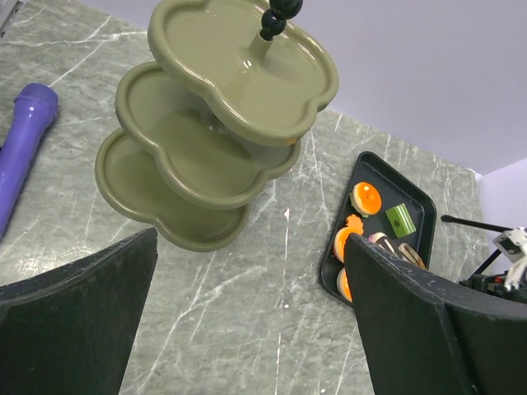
Which lateral direction decreases the gripper's distance from the olive-green stand at pixel [189, 132]?
left

In the camera view, which horizontal direction from the purple cylinder at pixel [37, 100] is the gripper in?
right

